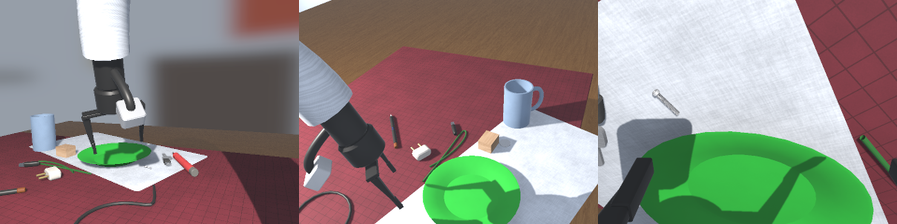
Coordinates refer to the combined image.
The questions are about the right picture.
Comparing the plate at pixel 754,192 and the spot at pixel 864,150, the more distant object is the plate at pixel 754,192.
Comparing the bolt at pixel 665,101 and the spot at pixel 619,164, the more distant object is the spot at pixel 619,164.
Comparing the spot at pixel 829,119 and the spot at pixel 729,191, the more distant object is the spot at pixel 729,191.
